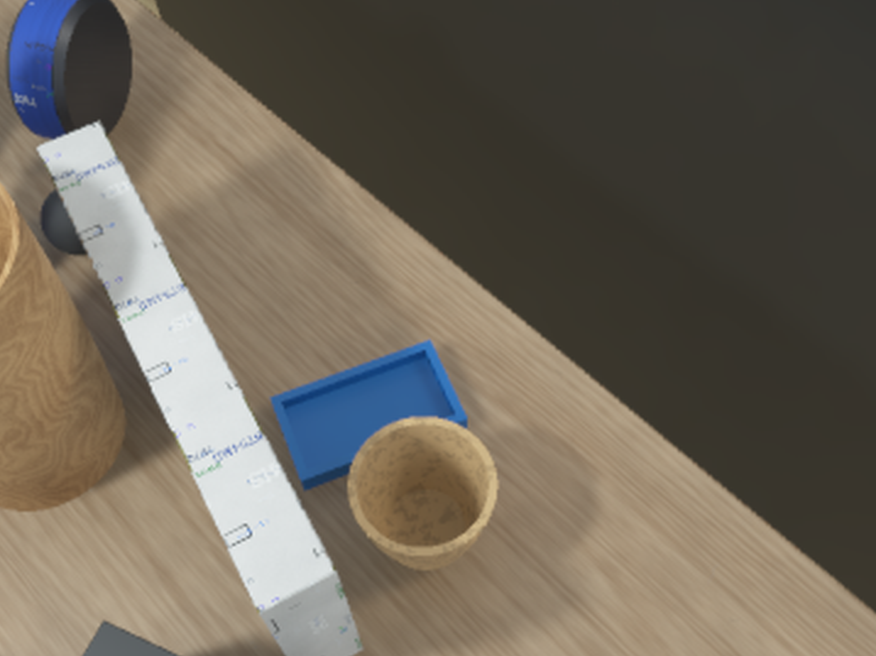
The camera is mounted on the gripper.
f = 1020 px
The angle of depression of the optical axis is 59°.
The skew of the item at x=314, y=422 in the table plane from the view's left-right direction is 22°.
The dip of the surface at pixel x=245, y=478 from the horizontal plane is 0°.
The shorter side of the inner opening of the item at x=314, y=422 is 0.040 m.
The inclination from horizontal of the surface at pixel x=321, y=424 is 0°.
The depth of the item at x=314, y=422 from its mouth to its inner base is 0.008 m.
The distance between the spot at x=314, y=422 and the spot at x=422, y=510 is 0.072 m.
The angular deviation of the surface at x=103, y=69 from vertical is 0°.
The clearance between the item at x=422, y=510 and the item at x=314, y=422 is 0.015 m.
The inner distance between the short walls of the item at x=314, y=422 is 0.078 m.
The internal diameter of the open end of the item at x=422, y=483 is 0.058 m.
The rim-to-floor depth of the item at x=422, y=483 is 0.051 m.
